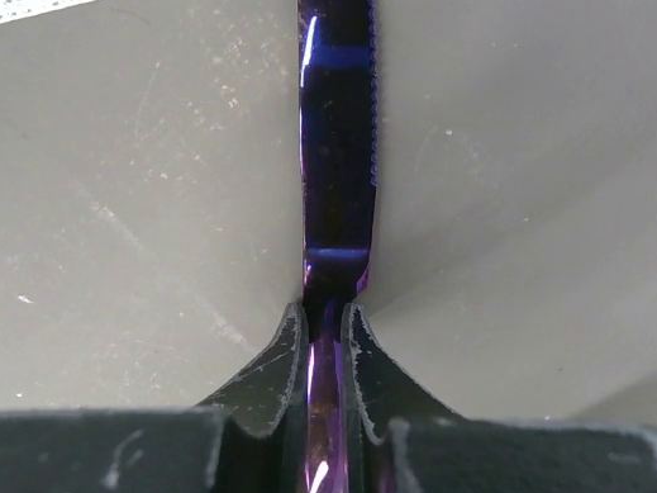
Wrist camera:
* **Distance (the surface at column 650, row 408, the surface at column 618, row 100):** 11.0 cm
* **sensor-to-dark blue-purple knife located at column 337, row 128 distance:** 11.8 cm
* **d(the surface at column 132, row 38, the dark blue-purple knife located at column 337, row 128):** 5.2 cm
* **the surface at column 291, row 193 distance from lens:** 13.3 cm
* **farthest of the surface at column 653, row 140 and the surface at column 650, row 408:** The surface at column 650, row 408
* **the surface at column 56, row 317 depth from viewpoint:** 15.3 cm
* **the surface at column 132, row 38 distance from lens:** 11.6 cm
